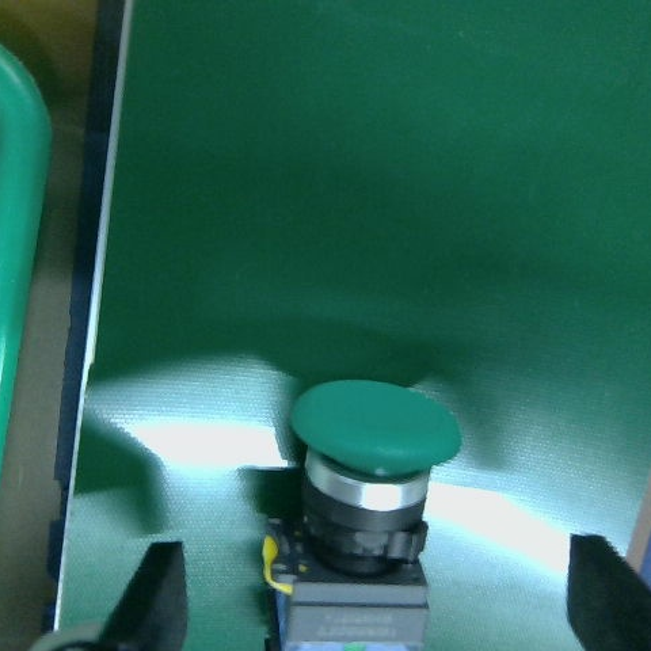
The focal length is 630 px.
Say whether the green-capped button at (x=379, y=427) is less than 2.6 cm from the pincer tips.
No.
